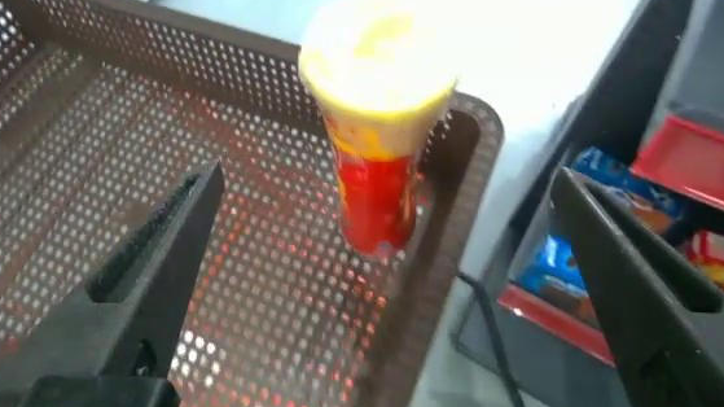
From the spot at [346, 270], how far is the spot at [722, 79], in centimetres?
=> Approx. 27.0 cm
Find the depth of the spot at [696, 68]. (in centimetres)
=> Approx. 23.4 cm
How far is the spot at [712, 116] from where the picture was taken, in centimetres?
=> Approx. 22.2 cm
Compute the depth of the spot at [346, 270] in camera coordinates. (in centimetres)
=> Approx. 35.3 cm
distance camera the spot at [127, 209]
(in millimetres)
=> Approx. 381 mm
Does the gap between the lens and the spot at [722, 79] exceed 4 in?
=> Yes
